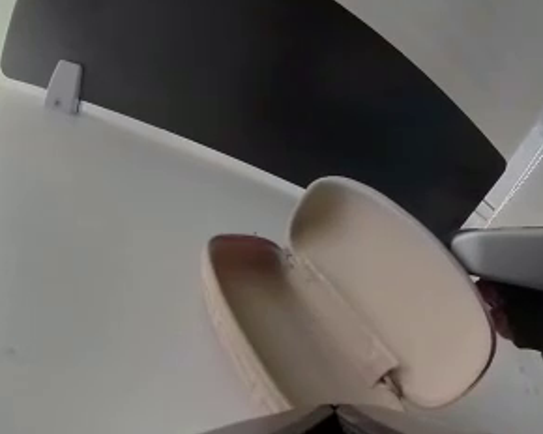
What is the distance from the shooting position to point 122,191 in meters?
0.256

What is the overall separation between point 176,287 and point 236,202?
158mm

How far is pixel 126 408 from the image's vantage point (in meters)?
0.108

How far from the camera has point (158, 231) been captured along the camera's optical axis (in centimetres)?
23.2

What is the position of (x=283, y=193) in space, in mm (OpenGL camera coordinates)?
(17, 35, -422)

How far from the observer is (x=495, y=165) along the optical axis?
0.423m

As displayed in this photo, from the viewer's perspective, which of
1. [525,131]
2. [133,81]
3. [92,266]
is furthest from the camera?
[525,131]

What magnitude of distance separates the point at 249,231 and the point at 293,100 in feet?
0.616

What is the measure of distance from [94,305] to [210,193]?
192 mm

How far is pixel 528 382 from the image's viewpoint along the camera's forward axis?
0.247 m

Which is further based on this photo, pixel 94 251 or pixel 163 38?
pixel 163 38

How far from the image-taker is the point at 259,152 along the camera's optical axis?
0.399 meters

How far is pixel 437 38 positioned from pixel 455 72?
0.306 ft

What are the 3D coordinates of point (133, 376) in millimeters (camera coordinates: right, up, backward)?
(-71, -74, -123)

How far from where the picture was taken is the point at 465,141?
0.400m

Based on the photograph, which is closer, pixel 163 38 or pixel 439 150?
pixel 163 38

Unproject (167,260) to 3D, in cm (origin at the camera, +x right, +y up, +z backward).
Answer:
(-7.6, -3.0, -20.7)

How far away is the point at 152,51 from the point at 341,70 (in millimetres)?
230

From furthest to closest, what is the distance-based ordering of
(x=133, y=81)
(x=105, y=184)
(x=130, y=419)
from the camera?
(x=133, y=81), (x=105, y=184), (x=130, y=419)

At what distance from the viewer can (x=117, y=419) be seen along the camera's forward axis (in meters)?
0.103

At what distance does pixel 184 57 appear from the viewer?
1.098 feet

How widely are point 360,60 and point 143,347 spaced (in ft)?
1.257

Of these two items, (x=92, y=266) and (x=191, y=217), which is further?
(x=191, y=217)
